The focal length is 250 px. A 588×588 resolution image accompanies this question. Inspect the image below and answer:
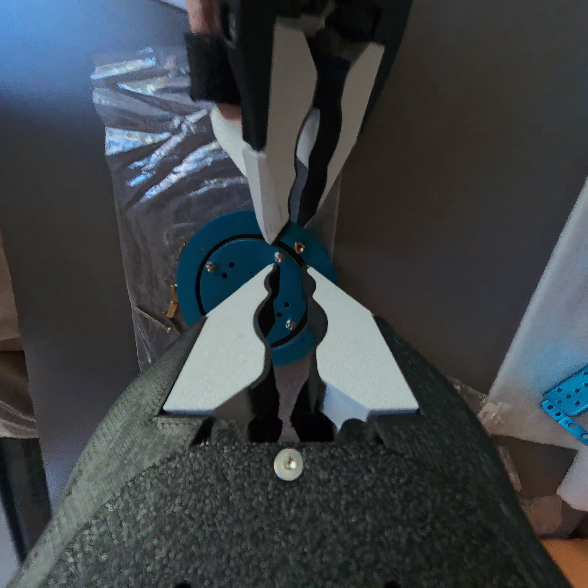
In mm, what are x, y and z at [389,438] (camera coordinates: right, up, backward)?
(22, -34, -58)

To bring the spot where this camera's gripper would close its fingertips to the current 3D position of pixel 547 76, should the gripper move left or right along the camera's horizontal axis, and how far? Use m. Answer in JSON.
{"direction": "right", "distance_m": 0.154}

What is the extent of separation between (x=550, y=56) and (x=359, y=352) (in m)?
0.216

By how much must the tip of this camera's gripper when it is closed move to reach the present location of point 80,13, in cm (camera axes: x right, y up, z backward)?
(-14.0, 16.9, -1.0)

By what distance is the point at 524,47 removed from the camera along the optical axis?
0.478 feet

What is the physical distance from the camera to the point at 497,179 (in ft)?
0.548

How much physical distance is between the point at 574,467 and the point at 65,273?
1.579ft

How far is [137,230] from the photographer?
0.202 metres

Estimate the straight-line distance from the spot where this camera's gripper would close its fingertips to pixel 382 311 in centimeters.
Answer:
9.4

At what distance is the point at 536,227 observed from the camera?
0.173m

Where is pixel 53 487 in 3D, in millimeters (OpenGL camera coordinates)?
(-296, -239, -304)

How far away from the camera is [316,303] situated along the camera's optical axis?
0.335 ft

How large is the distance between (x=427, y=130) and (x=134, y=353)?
0.302m

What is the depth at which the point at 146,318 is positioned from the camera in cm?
22.5

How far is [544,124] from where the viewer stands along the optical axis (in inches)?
6.13

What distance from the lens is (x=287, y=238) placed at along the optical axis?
0.169 meters

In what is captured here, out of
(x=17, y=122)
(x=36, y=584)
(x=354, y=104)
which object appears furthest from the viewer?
(x=17, y=122)

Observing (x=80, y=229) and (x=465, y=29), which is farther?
(x=80, y=229)

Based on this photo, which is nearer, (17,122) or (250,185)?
(250,185)

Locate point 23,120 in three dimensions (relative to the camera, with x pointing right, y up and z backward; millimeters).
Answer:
(-204, 130, -185)

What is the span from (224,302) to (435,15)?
0.678ft

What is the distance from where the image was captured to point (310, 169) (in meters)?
0.154

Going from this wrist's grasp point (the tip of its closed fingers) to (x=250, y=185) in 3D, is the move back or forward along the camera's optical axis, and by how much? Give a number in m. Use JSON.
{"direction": "back", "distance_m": 0.018}

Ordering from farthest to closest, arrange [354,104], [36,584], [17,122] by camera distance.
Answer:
[17,122]
[354,104]
[36,584]

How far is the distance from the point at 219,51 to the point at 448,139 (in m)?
0.148

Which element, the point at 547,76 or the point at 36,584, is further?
the point at 547,76

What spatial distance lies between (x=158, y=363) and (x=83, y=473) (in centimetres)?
2.9
